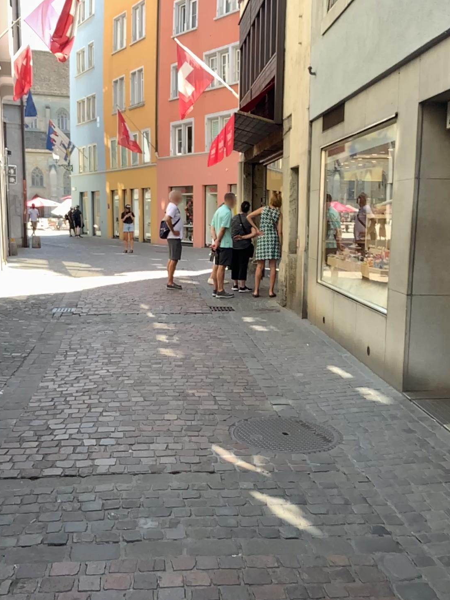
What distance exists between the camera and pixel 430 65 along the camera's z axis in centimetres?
465

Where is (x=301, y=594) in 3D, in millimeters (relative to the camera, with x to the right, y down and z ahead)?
(282, 1090, 2432)

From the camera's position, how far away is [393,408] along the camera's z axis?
15.9 feet

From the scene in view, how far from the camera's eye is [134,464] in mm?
3687

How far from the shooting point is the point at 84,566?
2604mm

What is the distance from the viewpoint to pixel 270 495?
3.33 metres

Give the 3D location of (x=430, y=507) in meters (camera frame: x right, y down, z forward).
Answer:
(1.01, 1.02, 3.21)

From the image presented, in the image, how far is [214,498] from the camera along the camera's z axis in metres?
3.27

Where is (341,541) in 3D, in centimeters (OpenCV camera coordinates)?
(51, 105, 286)

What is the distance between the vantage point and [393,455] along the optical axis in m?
3.92

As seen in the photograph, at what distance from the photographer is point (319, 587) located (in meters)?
2.48

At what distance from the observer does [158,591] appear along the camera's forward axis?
2.43 meters
